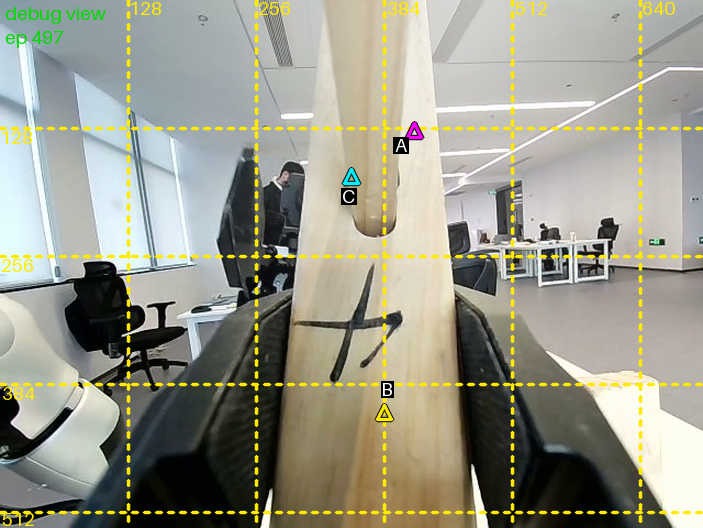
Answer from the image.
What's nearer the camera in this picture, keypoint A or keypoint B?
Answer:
keypoint B
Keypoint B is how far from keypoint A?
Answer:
7.5 centimeters
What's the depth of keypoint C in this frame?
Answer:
7.1 centimeters
